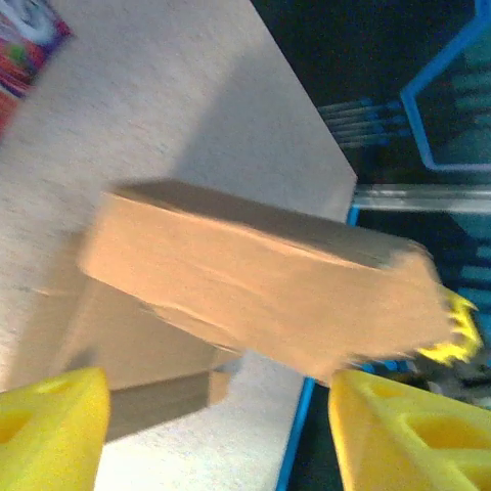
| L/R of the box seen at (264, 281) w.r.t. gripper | right |
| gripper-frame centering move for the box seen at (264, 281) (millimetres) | 21 right, 25 down |
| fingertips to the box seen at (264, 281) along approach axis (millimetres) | 88 |
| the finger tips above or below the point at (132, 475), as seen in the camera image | above |
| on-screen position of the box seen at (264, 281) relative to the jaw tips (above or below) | above |
